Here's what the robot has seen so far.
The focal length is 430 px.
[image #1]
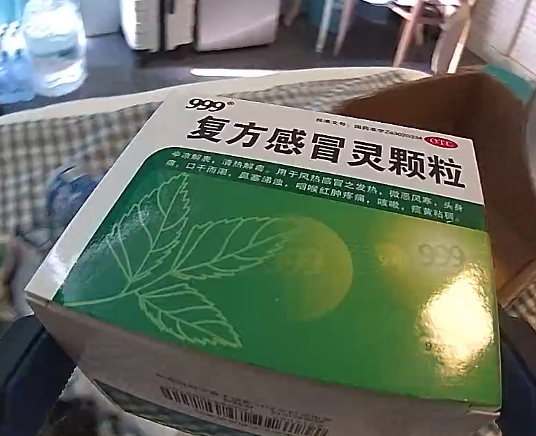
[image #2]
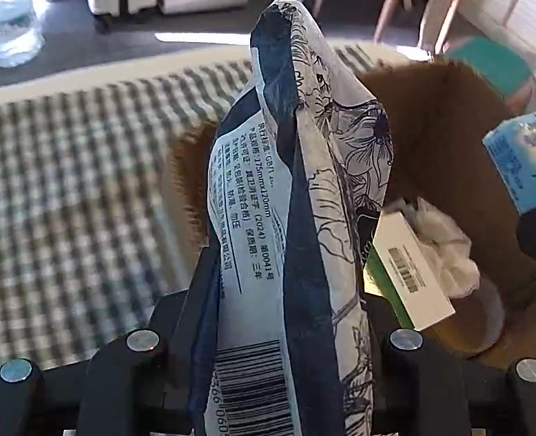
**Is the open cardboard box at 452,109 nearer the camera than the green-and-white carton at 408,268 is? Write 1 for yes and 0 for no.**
0

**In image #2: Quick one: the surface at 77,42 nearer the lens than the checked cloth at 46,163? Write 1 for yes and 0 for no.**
0

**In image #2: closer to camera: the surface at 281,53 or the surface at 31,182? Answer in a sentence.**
It looks like the surface at 281,53 is nearer.

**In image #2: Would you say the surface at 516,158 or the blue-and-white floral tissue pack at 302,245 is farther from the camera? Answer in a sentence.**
The surface at 516,158 lies farther out.

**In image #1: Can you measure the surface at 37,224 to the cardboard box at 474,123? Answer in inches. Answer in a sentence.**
I get 21.7 inches.

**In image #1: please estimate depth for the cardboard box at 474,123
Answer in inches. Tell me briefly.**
Depth: 20.0 inches.

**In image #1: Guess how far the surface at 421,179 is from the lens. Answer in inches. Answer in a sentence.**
That's 3.8 inches.

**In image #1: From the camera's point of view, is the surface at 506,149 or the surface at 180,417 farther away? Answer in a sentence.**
The surface at 506,149 is further.

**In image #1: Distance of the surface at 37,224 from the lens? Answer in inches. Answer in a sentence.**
I'd estimate 16.4 inches.

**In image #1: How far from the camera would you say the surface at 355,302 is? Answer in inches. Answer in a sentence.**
The depth is 2.9 inches.

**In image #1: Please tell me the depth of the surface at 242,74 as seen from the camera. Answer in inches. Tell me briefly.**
69.1 inches or so.

